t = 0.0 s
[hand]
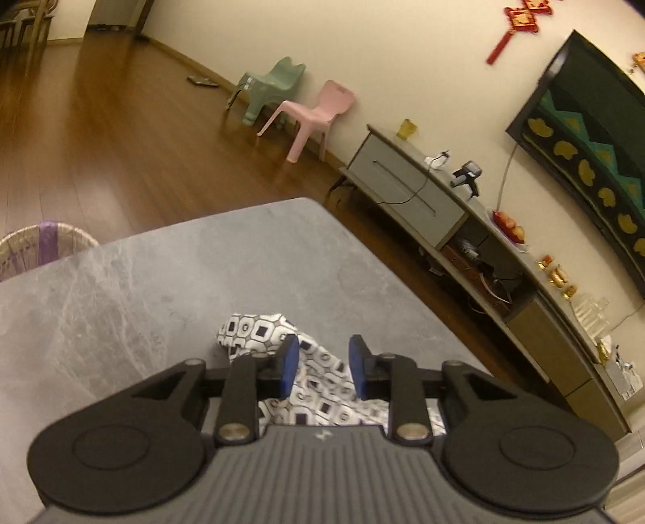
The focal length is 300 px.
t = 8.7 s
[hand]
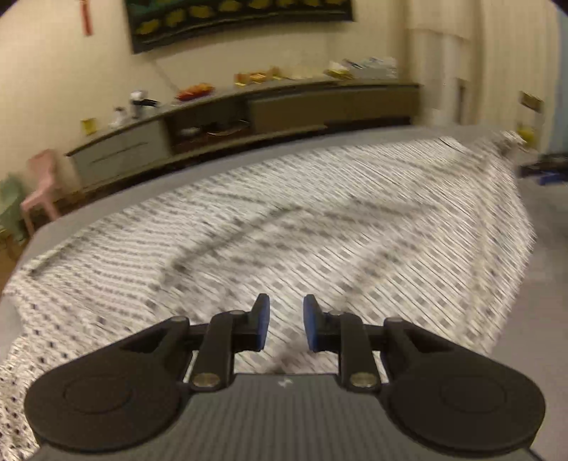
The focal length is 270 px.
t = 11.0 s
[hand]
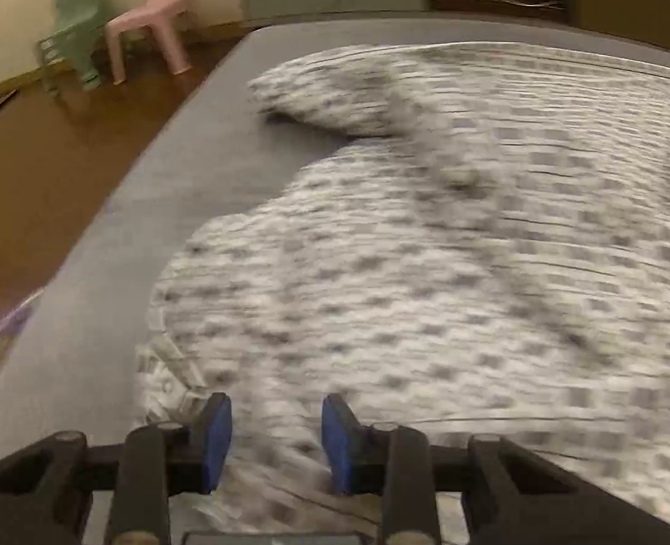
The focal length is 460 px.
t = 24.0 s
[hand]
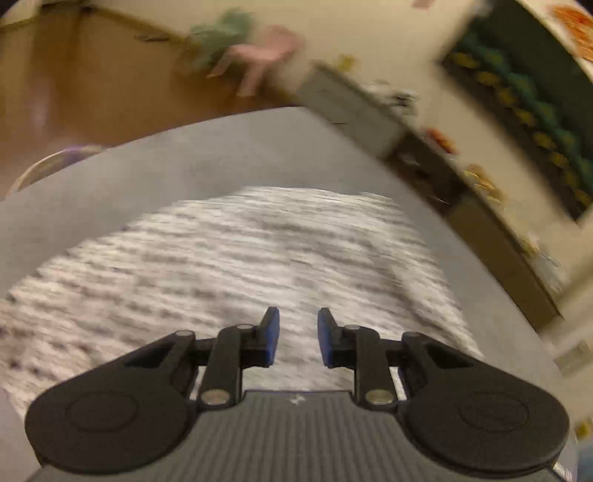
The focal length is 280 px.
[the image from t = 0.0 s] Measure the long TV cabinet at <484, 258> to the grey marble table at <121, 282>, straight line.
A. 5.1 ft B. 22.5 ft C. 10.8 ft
A

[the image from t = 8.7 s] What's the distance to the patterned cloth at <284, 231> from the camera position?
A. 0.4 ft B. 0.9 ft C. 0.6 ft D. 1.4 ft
B

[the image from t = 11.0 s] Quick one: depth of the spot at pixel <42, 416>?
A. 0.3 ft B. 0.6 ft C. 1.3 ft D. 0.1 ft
B

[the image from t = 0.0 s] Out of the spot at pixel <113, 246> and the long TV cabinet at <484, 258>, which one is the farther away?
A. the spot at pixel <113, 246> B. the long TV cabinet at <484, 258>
B

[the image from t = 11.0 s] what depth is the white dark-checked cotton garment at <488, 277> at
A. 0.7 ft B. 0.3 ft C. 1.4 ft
A

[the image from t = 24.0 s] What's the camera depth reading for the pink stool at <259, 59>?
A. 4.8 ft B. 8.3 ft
A

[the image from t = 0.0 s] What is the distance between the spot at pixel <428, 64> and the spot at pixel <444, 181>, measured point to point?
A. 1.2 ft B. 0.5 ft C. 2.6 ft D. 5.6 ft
C

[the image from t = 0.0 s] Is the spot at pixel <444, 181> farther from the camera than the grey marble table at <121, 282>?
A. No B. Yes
B

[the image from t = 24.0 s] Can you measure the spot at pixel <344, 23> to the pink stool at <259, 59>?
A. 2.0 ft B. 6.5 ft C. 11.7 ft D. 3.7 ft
A

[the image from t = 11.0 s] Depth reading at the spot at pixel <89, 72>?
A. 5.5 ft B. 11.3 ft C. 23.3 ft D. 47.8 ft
A

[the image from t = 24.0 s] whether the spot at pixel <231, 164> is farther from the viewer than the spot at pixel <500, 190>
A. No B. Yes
A

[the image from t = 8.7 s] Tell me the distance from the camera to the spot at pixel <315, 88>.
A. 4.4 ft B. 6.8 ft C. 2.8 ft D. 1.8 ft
A

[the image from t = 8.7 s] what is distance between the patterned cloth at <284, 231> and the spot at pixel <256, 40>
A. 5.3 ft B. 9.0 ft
A

